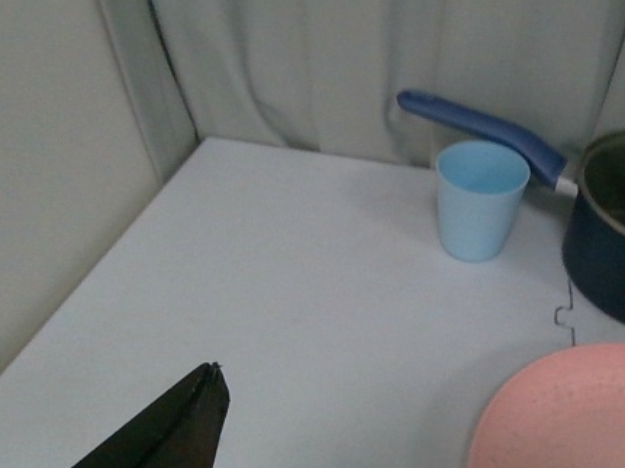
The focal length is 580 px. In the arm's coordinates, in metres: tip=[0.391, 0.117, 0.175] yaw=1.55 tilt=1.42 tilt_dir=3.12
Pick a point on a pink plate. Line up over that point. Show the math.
Pink plate: at (608, 464)
Spot straight below the gripper: below the image
Gap right in the image ≈ 0.142 m
Gap up in the image ≈ 0.136 m
Image right, in the arm's axes = (cos(yaw), sin(yaw)) = (cos(1.55), sin(1.55)) = (0.021, 1.000)
Image up, in the arm's axes = (-sin(yaw), cos(yaw)) = (-1.000, 0.021)
Move = gap right × image right + gap up × image up = 0.142 × (0.021, 1.000) + 0.136 × (-1.000, 0.021) = (-0.133, 0.145) m
New position = tip + move = (0.391, 0.117) + (-0.133, 0.145) = (0.258, 0.262) m
Distance to move = √((-0.133)² + 0.145²) = 0.197 m
Lined up already (within 0.02 m)? 0.197 ≥ 0.02, so no
